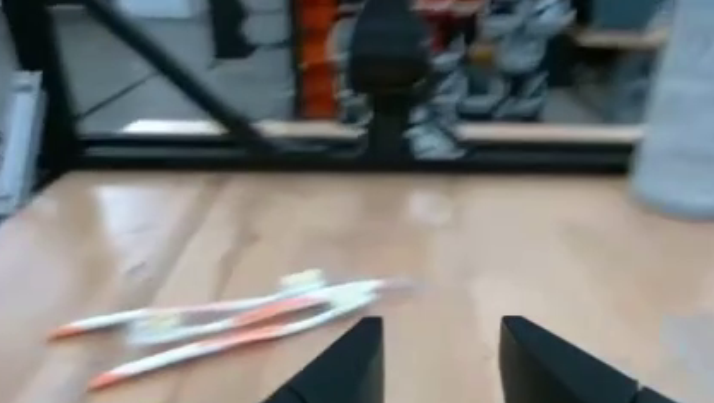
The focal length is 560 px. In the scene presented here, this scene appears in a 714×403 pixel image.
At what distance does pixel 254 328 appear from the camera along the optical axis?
1.237 feet

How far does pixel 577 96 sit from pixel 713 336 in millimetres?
2845

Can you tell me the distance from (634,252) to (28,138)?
58.7 cm

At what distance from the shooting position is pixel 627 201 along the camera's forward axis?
55.5cm

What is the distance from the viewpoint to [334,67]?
2567 mm

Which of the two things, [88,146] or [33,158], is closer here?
[33,158]

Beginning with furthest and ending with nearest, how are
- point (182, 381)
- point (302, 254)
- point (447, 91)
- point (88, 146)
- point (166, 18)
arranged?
point (166, 18) > point (447, 91) > point (88, 146) > point (302, 254) > point (182, 381)

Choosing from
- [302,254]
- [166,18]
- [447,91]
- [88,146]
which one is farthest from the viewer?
[166,18]

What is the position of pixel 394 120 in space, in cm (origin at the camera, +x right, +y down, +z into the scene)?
(4.2, -8.7, 61.8)

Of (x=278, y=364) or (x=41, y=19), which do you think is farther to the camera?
(x=41, y=19)

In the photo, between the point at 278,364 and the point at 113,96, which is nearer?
the point at 278,364

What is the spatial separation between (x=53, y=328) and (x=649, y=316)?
41.6cm

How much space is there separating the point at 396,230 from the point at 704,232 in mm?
286

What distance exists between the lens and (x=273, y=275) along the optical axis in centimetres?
43.6

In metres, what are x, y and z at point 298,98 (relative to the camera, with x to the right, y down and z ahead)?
(-0.272, -0.482, 2.694)

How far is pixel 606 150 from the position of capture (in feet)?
2.085

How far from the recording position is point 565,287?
415mm

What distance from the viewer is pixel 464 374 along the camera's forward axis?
1.087 feet

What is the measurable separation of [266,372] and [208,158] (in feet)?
1.126

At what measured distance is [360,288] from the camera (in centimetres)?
40.8

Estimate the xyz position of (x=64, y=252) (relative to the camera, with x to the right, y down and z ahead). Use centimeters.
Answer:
(-24.5, 4.4, 47.4)

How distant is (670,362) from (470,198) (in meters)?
0.264

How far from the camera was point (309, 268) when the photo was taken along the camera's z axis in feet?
1.465
